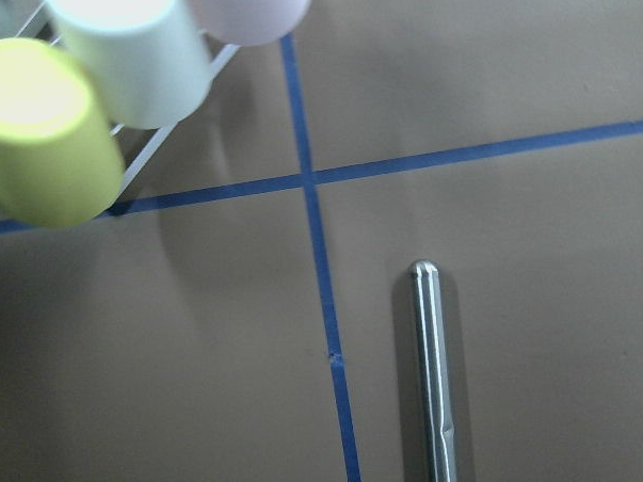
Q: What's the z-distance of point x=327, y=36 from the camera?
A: It's roughly 361 mm from the lens.
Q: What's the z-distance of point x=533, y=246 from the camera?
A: It's roughly 353 mm from the lens.
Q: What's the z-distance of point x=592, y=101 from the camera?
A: It's roughly 347 mm from the lens.
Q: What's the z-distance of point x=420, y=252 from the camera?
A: It's roughly 358 mm from the lens.
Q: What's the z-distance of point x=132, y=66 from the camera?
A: It's roughly 235 mm from the lens.
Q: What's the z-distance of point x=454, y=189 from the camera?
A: It's roughly 356 mm from the lens.
